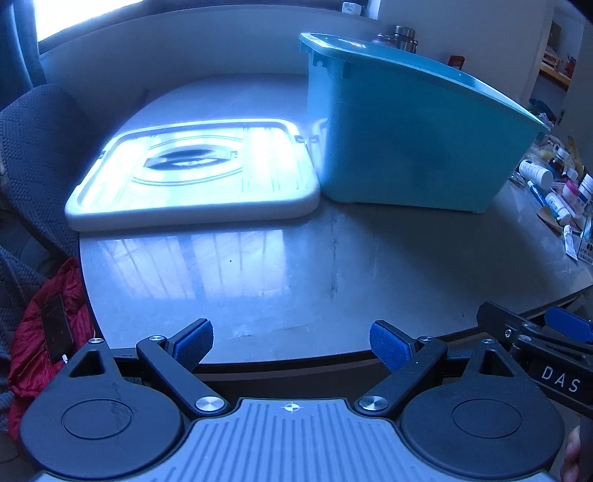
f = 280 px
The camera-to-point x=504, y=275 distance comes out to 27.2 cm.
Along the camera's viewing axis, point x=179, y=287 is 22.5 cm out.
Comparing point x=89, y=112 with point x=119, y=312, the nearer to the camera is point x=119, y=312.
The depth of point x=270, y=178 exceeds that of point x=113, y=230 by 5.6 cm.
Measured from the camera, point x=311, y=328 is 21.4 cm away.
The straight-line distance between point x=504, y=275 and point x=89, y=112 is 114.9 cm.
